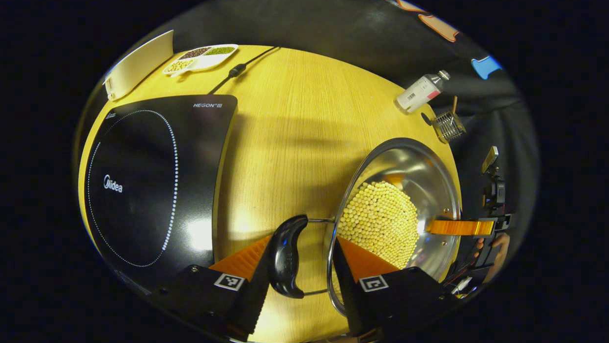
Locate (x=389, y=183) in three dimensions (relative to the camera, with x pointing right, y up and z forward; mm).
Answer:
(128, -20, 212)

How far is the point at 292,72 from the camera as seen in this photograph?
0.841 feet

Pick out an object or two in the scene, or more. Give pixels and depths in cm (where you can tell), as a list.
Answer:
- pale wooden table (296,121): 21.7 cm
- bean-filled steel pot (423,180): 20.1 cm
- black glass induction cooktop (153,180)

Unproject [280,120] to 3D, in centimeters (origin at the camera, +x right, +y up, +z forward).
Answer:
(-3.4, 8.2, 21.0)

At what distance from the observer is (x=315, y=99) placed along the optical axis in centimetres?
24.4

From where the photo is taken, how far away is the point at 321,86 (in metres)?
0.261

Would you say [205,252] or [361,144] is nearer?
[205,252]

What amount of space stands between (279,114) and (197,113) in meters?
0.118

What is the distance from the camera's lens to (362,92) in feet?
0.968

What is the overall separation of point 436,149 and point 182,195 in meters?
0.539

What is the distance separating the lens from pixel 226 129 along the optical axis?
0.432 ft

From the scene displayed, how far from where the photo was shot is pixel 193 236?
0.313 ft

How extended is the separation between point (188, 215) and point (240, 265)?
0.206 ft

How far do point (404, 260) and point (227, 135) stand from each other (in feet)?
1.051

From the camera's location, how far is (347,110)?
25.5 cm

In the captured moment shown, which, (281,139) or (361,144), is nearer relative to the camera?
(281,139)

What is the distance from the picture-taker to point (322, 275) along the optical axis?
0.158 m

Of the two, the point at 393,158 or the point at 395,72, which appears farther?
the point at 395,72
